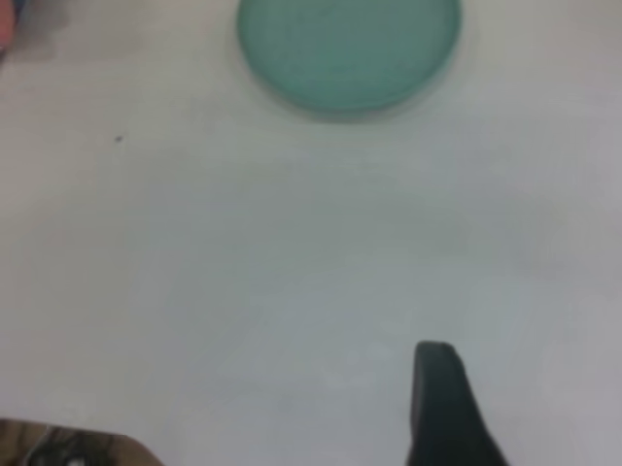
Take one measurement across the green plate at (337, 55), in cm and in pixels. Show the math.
Real span ≈ 18.6 cm
Opposite edges: (245, 55), (449, 55)
Apparent span = 449 - 245 = 204 px
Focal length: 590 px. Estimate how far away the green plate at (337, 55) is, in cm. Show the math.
Distance = focal length × real span / apparent span = 590 × 18.6 / 204 = 53.8 cm
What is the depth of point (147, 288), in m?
0.487
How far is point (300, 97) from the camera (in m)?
0.531
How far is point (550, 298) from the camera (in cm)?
45.0
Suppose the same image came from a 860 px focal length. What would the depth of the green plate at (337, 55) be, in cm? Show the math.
Distance = focal length × real span / apparent span = 860 × 18.6 / 204 = 78.4 cm
